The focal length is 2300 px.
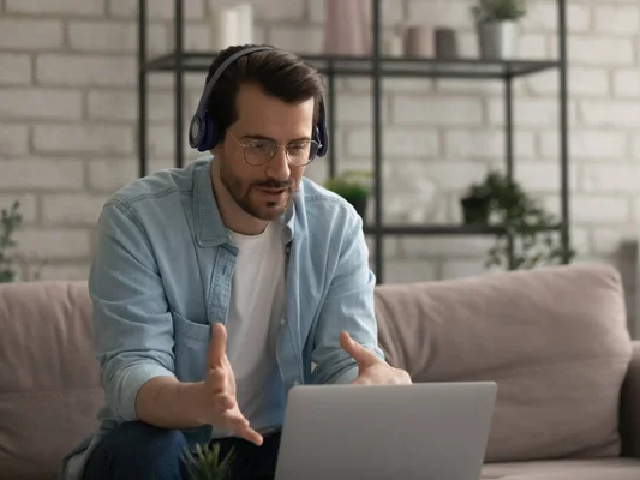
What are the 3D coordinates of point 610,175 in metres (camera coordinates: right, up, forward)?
(0.91, 0.20, 7.18)

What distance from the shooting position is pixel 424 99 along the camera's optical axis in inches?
273

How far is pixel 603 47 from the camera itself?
283 inches

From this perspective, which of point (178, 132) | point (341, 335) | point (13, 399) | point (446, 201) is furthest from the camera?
point (446, 201)

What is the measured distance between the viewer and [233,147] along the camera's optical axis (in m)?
3.75

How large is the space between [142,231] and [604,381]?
1473 mm

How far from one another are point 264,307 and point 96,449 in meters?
0.46

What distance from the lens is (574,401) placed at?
15.9 feet

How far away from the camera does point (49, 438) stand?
442 centimetres

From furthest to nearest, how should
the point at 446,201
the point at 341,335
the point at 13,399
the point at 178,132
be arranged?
the point at 446,201
the point at 178,132
the point at 13,399
the point at 341,335

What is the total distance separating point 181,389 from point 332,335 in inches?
28.0

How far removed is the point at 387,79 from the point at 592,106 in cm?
72

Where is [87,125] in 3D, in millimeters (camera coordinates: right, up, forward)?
(-643, 317, 6368)

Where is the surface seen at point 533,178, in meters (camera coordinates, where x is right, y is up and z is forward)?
(0.66, 0.19, 7.07)

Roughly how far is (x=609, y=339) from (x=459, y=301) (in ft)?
1.09

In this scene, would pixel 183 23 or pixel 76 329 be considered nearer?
pixel 76 329

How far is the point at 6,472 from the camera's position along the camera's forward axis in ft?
14.4

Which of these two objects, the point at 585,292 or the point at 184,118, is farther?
the point at 184,118

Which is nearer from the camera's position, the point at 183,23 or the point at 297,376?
the point at 297,376

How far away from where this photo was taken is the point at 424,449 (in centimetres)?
316

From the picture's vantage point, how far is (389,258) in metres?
6.88

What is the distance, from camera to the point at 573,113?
714cm

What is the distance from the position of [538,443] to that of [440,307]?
0.36 meters
